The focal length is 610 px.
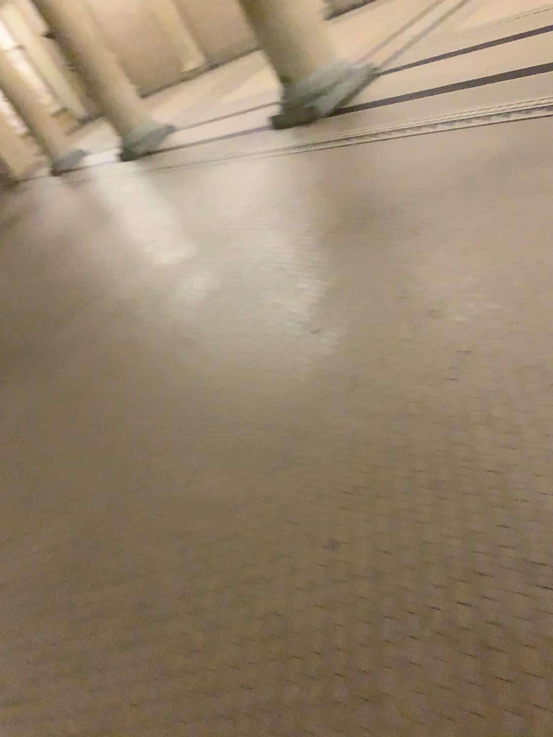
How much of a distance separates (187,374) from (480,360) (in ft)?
4.64

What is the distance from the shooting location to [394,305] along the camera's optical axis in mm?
2365

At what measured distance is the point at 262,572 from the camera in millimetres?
1646

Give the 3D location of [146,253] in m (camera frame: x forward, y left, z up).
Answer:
(4.93, 1.03, 0.87)

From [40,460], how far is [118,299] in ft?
5.61

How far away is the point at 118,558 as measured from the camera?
2020 millimetres

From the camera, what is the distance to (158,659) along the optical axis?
1.60m

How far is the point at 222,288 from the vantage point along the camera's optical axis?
3.50 m

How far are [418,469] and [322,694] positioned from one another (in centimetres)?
61

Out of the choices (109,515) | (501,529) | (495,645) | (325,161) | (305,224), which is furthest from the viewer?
(325,161)

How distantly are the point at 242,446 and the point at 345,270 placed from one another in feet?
3.53

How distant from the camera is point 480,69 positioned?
419 centimetres

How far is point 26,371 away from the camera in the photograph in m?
4.12

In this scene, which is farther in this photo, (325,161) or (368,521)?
(325,161)

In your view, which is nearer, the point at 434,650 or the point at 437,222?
the point at 434,650

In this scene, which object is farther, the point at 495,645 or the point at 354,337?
the point at 354,337

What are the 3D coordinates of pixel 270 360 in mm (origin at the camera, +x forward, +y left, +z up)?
(2533, 17, 4)

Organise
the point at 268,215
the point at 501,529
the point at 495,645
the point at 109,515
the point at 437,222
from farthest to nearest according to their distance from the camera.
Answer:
the point at 268,215
the point at 437,222
the point at 109,515
the point at 501,529
the point at 495,645

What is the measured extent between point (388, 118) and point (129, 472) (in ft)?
10.9

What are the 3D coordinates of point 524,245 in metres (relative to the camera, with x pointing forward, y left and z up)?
(2.23, -0.91, 0.42)

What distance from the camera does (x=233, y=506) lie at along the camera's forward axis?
1923 millimetres

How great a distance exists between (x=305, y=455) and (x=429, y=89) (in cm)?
352

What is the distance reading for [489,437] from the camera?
161cm
